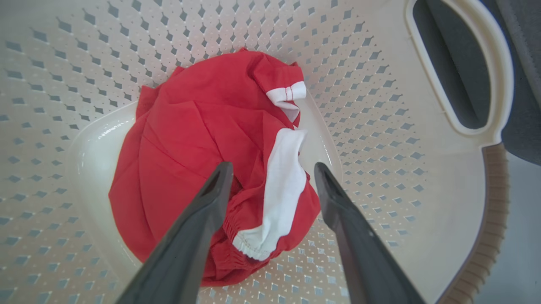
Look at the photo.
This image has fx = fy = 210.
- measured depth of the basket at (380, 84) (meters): 0.172
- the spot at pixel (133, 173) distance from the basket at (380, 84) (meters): 0.230
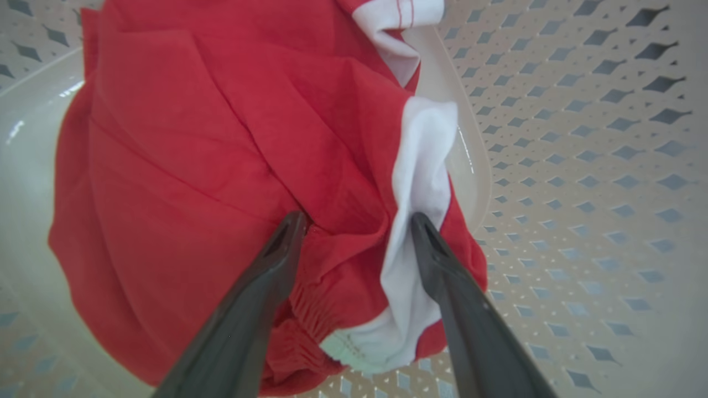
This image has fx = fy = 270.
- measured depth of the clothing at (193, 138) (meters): 0.114
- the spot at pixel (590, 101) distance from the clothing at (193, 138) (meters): 0.176
